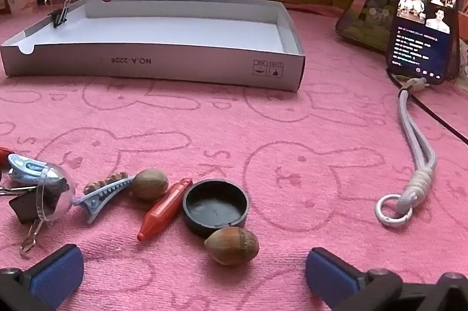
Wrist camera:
(1) Check this for me: is the small brown nut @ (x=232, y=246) narrower than 1 cm?
Solution: No.
(2) In the frame, which way do you look from the phone to find the small brown nut: down or up?
Solution: down
(3) Pretend the robot grabs the small brown nut and brings it to the phone. Does the gripper carry it left or right in the frame?
Solution: right
(4) Along the camera's depth axis, is the phone farther or closer than the small brown nut?
Solution: farther
